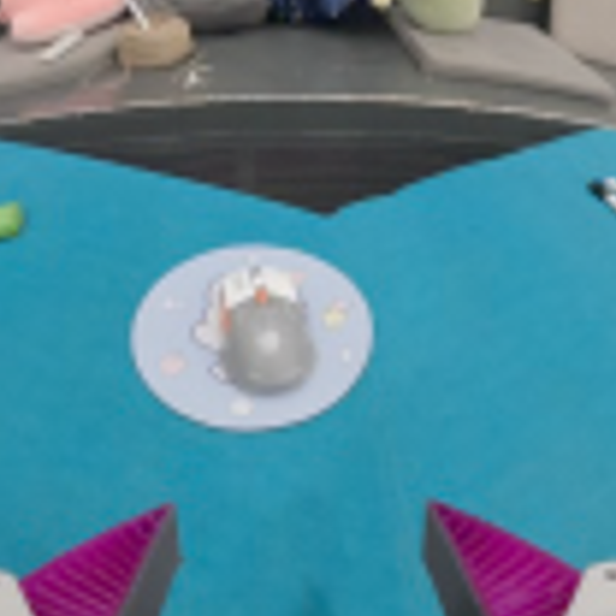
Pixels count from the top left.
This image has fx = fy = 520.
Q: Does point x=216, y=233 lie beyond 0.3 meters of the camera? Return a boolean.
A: True
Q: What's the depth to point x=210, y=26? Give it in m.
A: About 1.02 meters.
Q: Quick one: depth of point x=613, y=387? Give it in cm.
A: About 40 centimeters.
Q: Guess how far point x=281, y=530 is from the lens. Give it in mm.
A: About 312 millimeters.
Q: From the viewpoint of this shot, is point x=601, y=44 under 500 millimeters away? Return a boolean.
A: False
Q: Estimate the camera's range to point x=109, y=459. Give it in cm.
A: About 34 centimeters.
